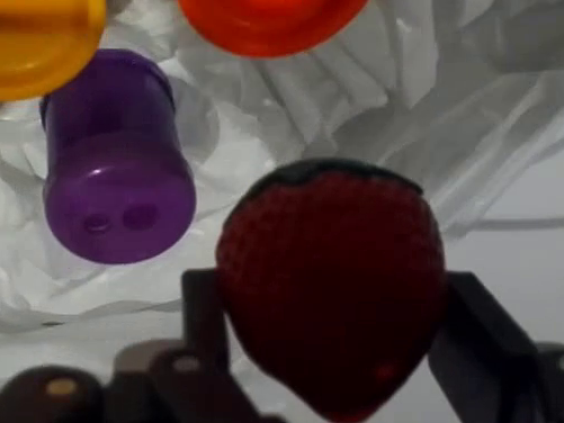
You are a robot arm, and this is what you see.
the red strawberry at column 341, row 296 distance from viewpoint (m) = 0.156
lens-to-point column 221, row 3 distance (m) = 0.202
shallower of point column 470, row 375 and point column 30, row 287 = point column 470, row 375
